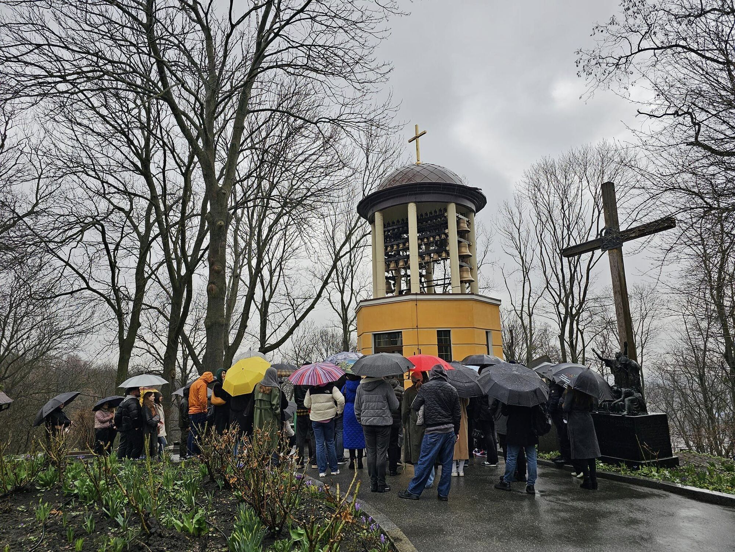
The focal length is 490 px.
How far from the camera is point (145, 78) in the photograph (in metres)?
8.80

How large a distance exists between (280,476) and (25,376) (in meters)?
22.1

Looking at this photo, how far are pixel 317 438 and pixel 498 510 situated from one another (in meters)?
3.41

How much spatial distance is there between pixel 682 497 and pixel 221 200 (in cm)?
1000

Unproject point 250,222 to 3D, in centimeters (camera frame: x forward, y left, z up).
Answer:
(1889, 455, 207)

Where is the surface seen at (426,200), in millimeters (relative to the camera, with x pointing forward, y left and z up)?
(20688, -2528, 3201)

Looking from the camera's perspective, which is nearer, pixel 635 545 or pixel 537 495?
pixel 635 545

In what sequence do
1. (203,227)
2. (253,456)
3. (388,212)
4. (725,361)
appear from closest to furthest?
(253,456) < (725,361) < (203,227) < (388,212)

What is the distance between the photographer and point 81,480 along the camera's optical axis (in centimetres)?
597

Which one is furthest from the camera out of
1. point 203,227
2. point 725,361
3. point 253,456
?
point 203,227

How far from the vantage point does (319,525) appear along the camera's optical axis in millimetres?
4367

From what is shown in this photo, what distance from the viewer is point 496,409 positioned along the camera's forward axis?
780cm

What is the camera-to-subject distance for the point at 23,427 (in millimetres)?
23359

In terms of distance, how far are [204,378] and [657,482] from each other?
7.90 metres

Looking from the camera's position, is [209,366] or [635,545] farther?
[209,366]

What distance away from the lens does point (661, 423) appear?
29.9 ft

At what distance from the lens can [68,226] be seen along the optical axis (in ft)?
38.7

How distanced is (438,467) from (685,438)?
16.4 meters

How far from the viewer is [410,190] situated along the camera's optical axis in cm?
2081

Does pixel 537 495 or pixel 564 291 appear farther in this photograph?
pixel 564 291

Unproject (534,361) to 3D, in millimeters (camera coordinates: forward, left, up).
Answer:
(13656, -4696, -2413)

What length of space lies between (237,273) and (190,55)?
10.2 m

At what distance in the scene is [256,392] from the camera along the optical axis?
26.5 feet
